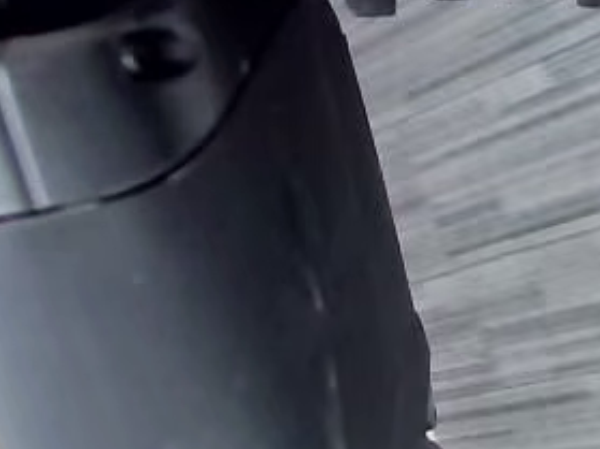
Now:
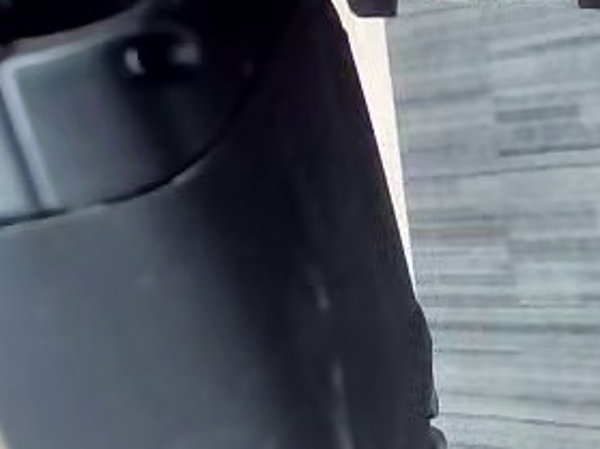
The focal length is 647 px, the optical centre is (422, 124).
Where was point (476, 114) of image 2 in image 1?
[419, 223]
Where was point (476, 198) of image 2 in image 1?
[440, 297]
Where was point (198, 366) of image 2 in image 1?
on the gripper
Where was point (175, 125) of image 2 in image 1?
on the gripper
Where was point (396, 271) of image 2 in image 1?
on the gripper
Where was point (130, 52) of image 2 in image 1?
on the gripper
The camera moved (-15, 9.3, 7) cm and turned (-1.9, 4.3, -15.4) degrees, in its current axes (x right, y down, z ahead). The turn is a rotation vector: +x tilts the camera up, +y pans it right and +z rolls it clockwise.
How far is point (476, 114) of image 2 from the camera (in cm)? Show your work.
Match in image 1: (419, 223)
Lens distortion: small
Corrected for the turn = (419, 223) rotated by (1.9, -4.3, 15.4) degrees = (348, 191)
Parallax in x = 348 - 476 = -128 px
Pixels from centre = 348 - 422 = -74 px
Depth = (focal length * move right - pixels from centre * move ahead) / parallax = (647 * (-15) - (-74) * 7) / (-128) = (-9705 - (-518)) / (-128) = -9187 / (-128) = 71.8 cm
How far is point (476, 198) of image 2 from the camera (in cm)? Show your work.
Match in image 1: (440, 297)
Lens distortion: small
Corrected for the turn = (440, 297) rotated by (1.9, -4.3, 15.4) degrees = (349, 267)
Parallax in x = 349 - 476 = -127 px
Pixels from centre = 349 - 422 = -73 px
Depth = (focal length * move right - pixels from centre * move ahead) / parallax = (647 * (-15) - (-73) * 7) / (-127) = (-9705 - (-511)) / (-127) = -9194 / (-127) = 72.4 cm
